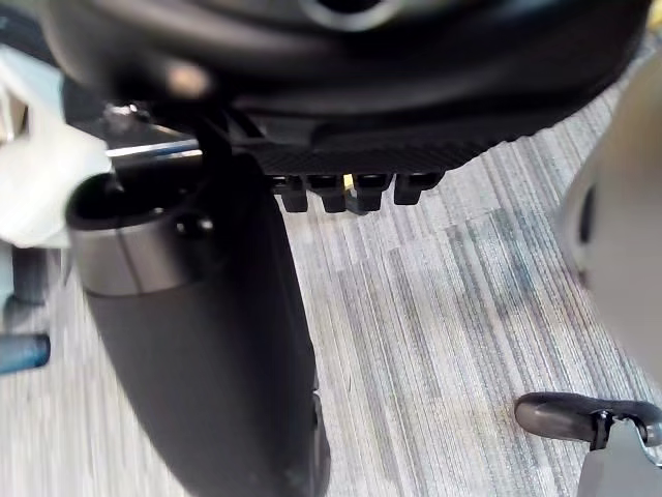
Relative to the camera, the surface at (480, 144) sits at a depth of 2.6in.
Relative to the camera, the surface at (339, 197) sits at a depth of 5.1in.
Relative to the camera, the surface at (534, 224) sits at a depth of 20.8in.
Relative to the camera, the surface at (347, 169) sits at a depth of 2.9in.
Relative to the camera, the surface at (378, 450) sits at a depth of 23.7in.
